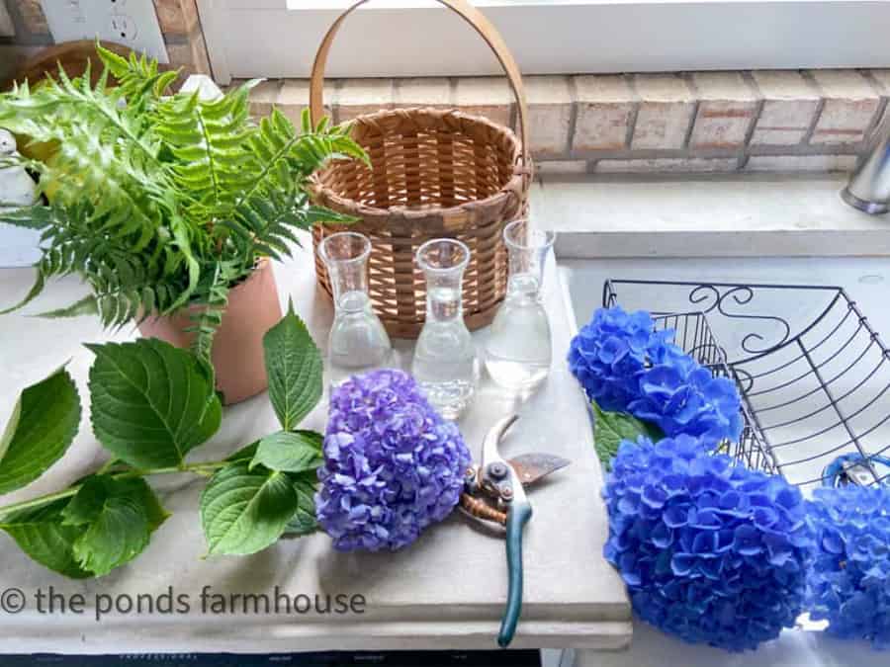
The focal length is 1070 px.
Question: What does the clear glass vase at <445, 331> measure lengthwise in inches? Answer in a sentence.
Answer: The maximum extent of the clear glass vase at <445, 331> is roughly 6.1 in.

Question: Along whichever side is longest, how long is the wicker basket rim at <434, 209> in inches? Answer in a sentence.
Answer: The estimate for the length of the wicker basket rim at <434, 209> is 7.5 in.

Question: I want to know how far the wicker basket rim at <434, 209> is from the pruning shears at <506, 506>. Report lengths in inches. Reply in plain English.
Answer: Straight-line distance, the wicker basket rim at <434, 209> to the pruning shears at <506, 506>: 10.6 in.

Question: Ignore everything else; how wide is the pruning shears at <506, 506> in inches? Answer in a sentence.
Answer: The width of the pruning shears at <506, 506> is 2.2 in.

